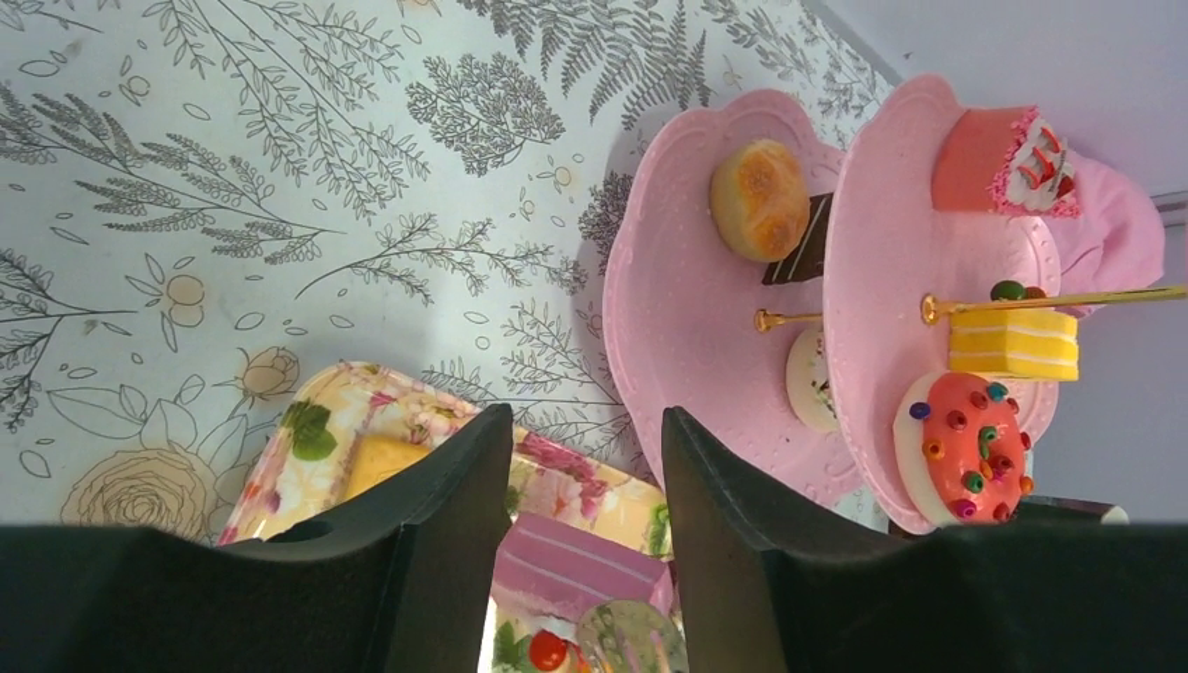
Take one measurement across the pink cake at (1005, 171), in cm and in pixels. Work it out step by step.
Physical size: about 4.7 cm
Edges: (1005, 108), (1005, 213)
Size in the image = 213 - 108 = 105 px
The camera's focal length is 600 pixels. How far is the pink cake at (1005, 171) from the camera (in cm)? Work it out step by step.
Depth = focal length * physical size / size in the image = 600 * 4.7 / 105 = 26.9 cm
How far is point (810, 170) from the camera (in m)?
0.387
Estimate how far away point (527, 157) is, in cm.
27.8
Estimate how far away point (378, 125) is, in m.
0.239
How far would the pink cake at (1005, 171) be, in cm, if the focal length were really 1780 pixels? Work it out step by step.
Depth = focal length * physical size / size in the image = 1780 * 4.7 / 105 = 79.7 cm
